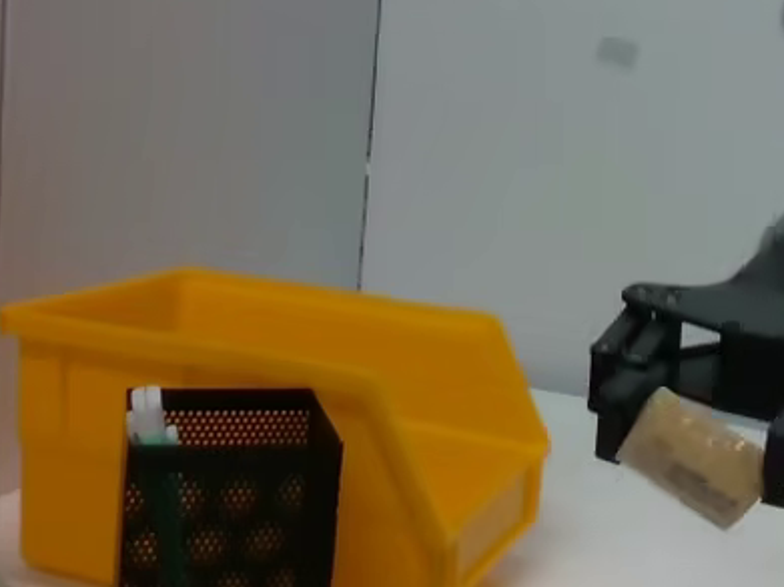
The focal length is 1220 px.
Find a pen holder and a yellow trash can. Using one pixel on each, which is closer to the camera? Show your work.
Pen holder: at (227, 529), depth ≈ 41.5 cm
Yellow trash can: at (420, 385), depth ≈ 61.4 cm
Compare the depths: 41.5 < 61.4
Answer: pen holder
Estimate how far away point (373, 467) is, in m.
0.481
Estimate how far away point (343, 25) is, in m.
0.937
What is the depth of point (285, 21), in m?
0.858
